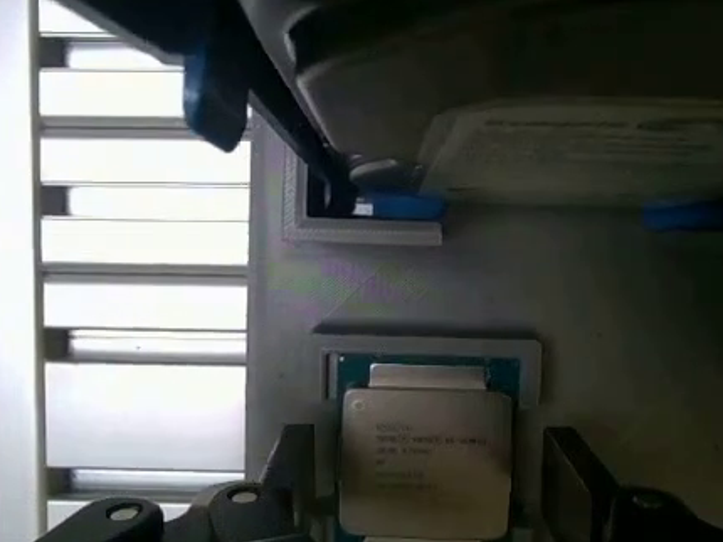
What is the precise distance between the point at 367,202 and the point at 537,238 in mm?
45

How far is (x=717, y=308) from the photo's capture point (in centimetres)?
17.0

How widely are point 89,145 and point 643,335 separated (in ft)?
0.515

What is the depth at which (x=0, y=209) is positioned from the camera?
0.605 feet

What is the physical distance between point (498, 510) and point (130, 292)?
0.371 feet

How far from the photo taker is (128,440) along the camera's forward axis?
0.187 metres

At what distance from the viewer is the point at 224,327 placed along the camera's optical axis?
18.3 cm

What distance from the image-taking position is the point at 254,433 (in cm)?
17.7

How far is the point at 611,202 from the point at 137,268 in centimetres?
12.6

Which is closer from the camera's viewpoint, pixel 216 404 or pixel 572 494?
pixel 572 494

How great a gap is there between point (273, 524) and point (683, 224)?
0.121 metres

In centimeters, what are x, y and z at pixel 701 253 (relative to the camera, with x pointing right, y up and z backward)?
(8.9, 0.5, -17.0)

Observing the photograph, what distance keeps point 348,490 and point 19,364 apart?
0.327 ft

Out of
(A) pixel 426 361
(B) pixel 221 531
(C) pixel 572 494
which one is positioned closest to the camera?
(B) pixel 221 531

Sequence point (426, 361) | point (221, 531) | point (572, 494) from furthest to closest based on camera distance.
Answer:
point (426, 361) > point (572, 494) > point (221, 531)

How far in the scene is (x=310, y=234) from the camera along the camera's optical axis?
134 mm

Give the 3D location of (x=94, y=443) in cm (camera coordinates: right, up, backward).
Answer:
(-7.5, -4.8, -18.7)

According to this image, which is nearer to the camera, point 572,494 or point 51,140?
point 572,494

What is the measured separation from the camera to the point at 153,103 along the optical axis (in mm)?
180

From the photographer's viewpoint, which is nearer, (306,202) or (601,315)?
(306,202)

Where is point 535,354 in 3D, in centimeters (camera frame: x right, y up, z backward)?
(4.3, -2.0, -16.3)

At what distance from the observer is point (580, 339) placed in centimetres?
17.2

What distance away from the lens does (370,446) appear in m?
0.162
